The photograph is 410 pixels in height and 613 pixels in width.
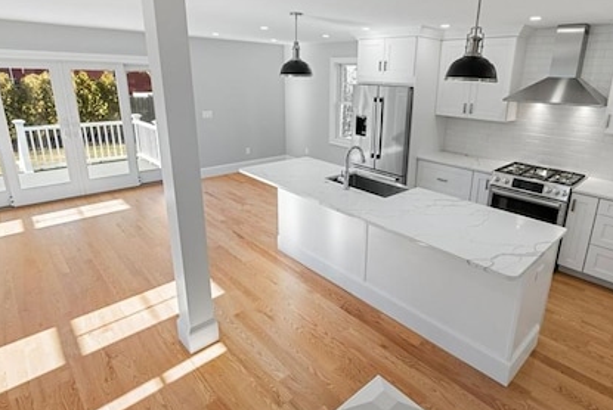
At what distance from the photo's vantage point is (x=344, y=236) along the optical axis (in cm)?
321

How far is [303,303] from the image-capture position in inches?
125

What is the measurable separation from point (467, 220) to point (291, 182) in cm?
159

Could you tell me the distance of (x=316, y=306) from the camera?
10.3 ft

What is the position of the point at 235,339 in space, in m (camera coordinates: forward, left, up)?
(2.82, 0.48, -0.96)

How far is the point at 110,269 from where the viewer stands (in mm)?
3847

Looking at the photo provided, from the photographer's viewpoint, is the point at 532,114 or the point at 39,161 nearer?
the point at 532,114

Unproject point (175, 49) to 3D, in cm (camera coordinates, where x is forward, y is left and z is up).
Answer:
(207, 71, 87)

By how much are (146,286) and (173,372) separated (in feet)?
3.82

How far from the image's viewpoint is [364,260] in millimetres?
3050

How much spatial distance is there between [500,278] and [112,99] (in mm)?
5899

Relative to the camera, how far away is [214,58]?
20.6ft

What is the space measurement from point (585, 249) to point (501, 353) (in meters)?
1.73

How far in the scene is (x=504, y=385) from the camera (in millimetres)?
2269

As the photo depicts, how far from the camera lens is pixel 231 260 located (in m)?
3.92

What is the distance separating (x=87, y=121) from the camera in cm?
578

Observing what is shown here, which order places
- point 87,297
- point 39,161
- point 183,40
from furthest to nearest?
point 39,161
point 87,297
point 183,40

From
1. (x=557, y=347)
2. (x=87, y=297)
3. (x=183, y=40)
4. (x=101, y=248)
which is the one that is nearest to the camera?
(x=183, y=40)

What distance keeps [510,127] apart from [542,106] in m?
0.41

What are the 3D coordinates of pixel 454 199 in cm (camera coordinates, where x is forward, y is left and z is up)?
(286, -122, 5)

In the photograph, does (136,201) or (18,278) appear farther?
(136,201)

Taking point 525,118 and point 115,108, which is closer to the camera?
point 525,118

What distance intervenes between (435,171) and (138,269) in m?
3.37
